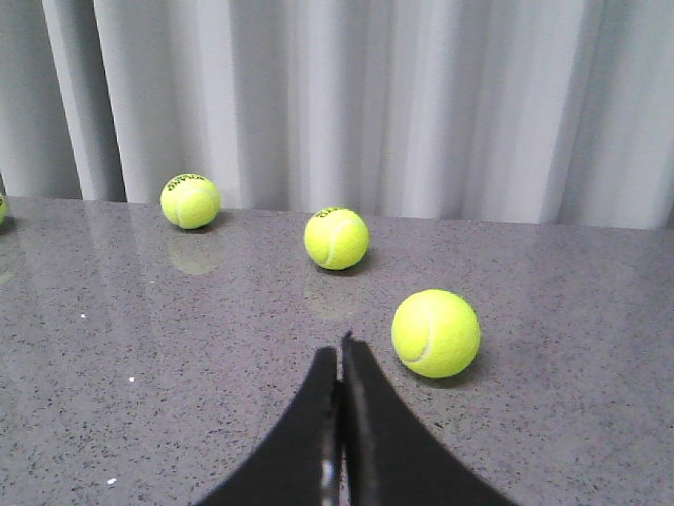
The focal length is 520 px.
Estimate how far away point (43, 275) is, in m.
0.536
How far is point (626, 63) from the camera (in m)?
0.609
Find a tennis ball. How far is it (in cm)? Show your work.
Position in the image: (436, 327)
Endpoints: (435, 289), (435, 377)
Size in the image = 377 − 289 = 88 px
True size ≈ 6.5 cm
Distance = focal length × true size / size in the image = 520 × 6.5 / 88 = 38.4 cm
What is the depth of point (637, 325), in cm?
47.2
